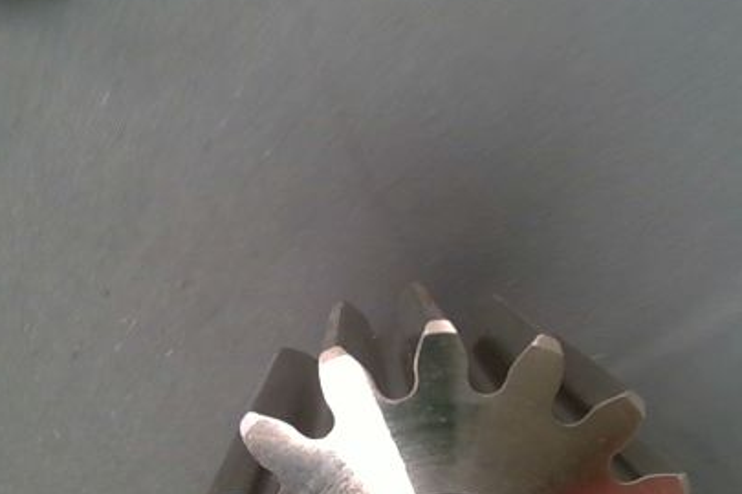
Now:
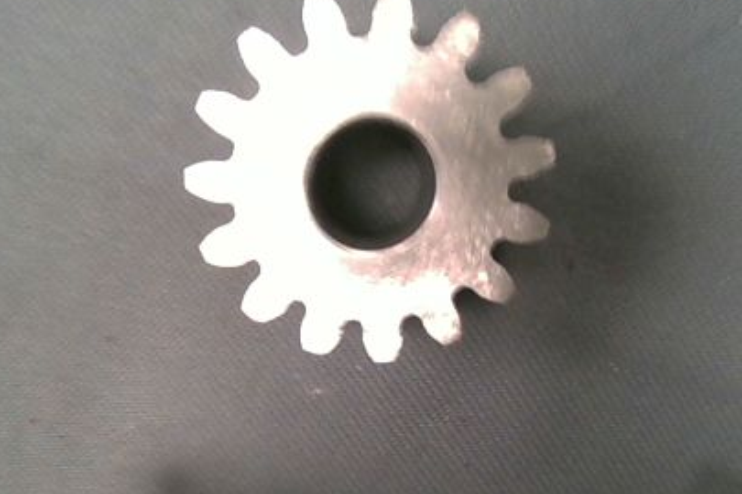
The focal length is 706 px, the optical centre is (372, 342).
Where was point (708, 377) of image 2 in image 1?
out of view
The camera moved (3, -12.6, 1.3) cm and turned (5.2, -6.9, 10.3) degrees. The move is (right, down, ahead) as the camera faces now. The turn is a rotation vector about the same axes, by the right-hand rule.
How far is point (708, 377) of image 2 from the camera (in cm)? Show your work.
Same point in image 1: out of view, so can't triangulate
Estimated depth ≈ 11.5 cm
